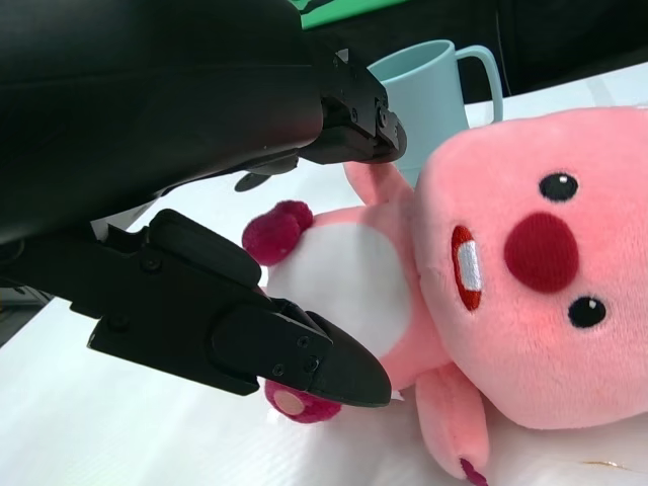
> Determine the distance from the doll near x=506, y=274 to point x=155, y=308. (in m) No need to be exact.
0.10
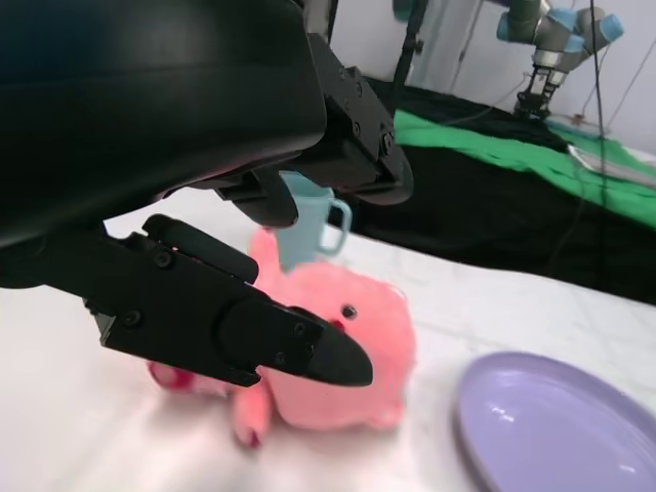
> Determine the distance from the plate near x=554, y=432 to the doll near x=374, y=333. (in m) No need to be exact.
0.21
